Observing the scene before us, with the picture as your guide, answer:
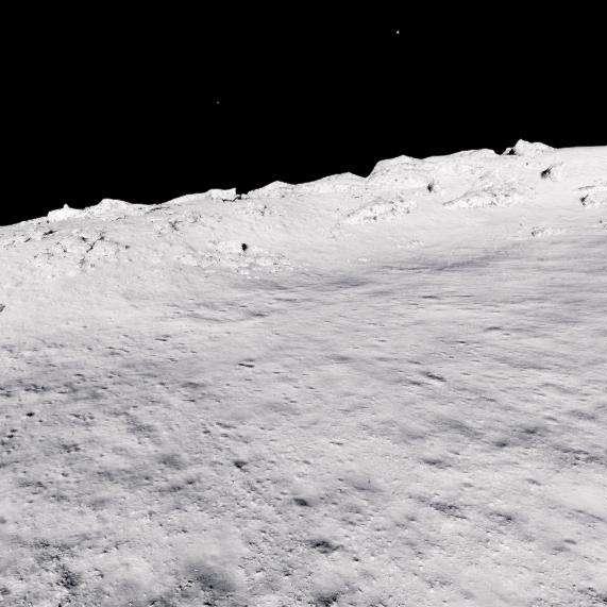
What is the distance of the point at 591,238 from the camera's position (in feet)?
118

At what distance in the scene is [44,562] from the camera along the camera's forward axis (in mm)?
7160

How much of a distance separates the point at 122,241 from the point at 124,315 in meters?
14.8

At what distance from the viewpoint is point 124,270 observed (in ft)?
97.4

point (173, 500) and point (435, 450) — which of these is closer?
point (173, 500)

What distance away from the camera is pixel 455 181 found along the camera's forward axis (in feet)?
195

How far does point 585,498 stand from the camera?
834 cm

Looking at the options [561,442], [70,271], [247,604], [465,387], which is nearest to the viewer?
[247,604]

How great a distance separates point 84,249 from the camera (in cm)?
3252

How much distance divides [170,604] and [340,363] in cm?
1025

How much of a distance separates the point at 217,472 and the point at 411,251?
111 ft

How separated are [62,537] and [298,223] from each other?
4066cm

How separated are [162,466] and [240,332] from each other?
10050 mm

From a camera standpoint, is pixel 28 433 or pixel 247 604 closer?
pixel 247 604

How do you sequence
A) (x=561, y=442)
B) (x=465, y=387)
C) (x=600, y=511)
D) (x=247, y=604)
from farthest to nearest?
(x=465, y=387)
(x=561, y=442)
(x=600, y=511)
(x=247, y=604)

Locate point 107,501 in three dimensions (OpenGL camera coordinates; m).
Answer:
(-5.08, -5.14, -8.67)

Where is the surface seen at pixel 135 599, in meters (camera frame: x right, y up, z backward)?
(-3.30, -5.81, -6.47)

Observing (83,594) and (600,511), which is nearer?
(83,594)

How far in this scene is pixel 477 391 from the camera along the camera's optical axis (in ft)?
41.6

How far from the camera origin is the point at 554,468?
924 cm

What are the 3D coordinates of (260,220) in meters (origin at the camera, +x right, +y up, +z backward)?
(-5.48, 10.68, -44.58)

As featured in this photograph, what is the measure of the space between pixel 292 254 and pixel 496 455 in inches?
1143

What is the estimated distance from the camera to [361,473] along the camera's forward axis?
366 inches
